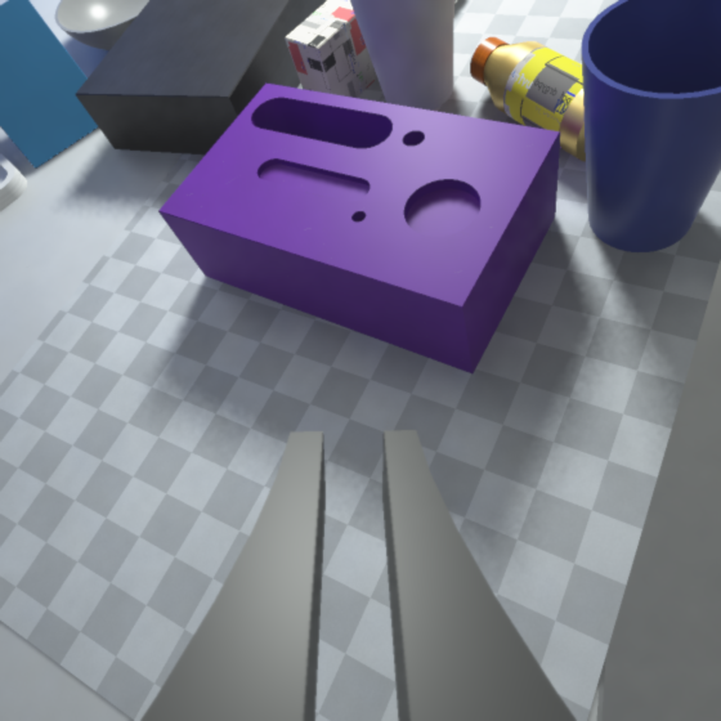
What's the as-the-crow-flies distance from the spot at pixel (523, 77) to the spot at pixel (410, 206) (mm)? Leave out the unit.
135
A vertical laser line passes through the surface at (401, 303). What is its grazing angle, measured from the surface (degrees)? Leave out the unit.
0
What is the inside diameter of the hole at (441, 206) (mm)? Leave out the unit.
40
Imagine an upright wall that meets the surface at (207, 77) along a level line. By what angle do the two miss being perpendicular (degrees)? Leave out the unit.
0
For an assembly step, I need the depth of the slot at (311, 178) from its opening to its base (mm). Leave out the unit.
4
